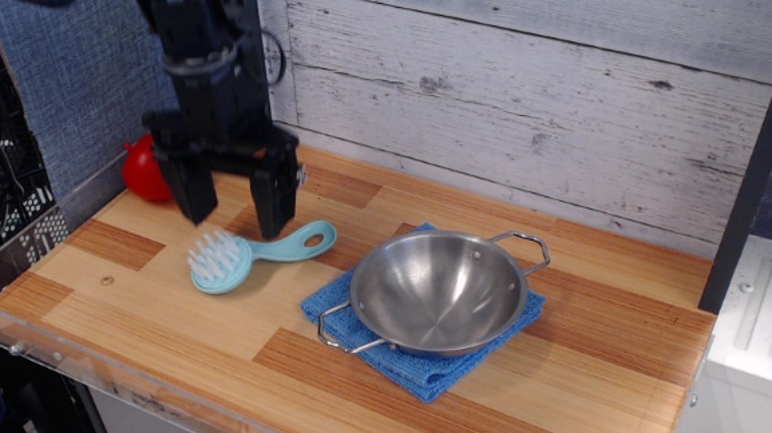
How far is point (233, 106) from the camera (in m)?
0.449
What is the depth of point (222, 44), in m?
0.430
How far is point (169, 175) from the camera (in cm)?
48.7
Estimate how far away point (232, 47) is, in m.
0.436
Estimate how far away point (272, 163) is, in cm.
45.7
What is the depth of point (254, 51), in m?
0.456
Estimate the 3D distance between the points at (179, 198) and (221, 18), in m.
0.120
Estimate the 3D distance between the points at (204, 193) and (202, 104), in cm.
8.0
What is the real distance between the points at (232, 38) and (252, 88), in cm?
2.9
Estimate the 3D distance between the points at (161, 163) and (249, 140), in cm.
6.6
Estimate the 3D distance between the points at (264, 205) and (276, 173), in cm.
2.2
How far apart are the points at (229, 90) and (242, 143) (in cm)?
2.9
